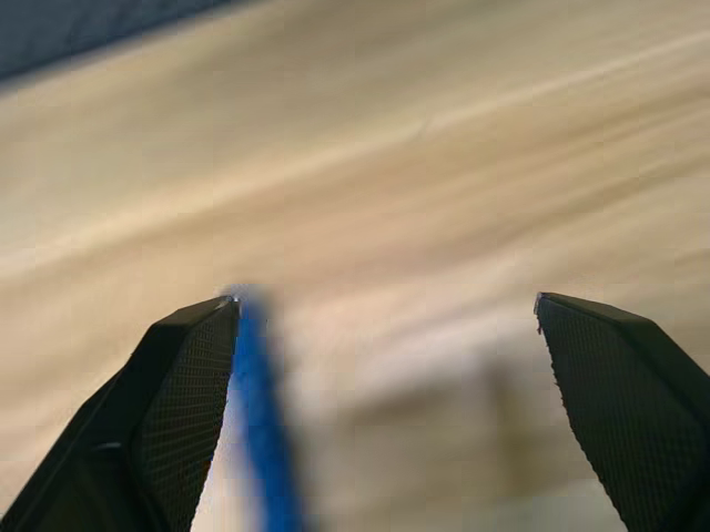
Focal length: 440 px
Between the point at (337, 353) and the point at (142, 283), what's closest to the camera? point at (337, 353)
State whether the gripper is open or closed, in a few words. The gripper is open.
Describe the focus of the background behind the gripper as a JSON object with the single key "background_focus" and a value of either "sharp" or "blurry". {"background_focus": "blurry"}
Which of these two is further from the camera: the point at (602, 132), the point at (343, 514)? point at (602, 132)
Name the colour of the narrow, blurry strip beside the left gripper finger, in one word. Blue
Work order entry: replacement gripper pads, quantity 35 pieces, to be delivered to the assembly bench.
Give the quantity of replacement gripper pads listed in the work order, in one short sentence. The work order lists 35 pieces.
Guess how far the point at (447, 232) is from the lens. [m] Leave out the unit. 0.163
